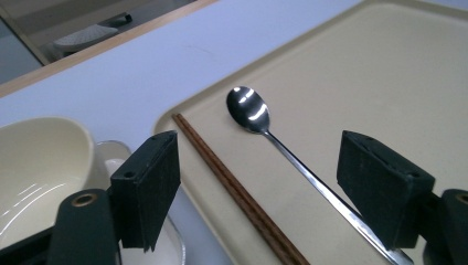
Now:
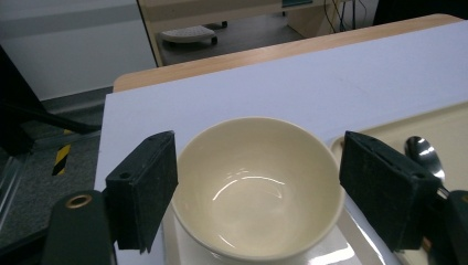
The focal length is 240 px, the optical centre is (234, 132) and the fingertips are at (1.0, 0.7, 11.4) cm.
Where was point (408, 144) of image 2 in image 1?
[230, 94]
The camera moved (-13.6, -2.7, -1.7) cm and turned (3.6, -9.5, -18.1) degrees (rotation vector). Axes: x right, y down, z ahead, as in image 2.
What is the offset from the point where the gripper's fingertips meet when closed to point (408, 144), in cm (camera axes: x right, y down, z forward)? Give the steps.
Match in image 1: (230, 94)
Lens distortion: small
Corrected for the turn = (230, 94) rotated by (-3.6, 9.5, 18.1) degrees = (279, 116)
Shift in x = 279 − 408 = -129 px
Pixels from centre = 279 − 234 = 45 px
Depth = (focal length × move right − pixels from centre × move ahead) ÷ shift = (240 × (-13.6) − 45 × (-1.7)) ÷ (-129) = (-3264 − (-76.5)) ÷ (-129) = -3187.5 ÷ (-129) = 24.7 cm
Right of the camera ≈ 18.1 cm
Down from the camera ≈ 1.2 cm
Offset = (right, down, depth) − fingertips = (18.1, 1.2, 24.7) − (1.0, 0.7, 11.4) = (17.1, 0.5, 13.3) cm
Would the fingertips close on that exact spot? no
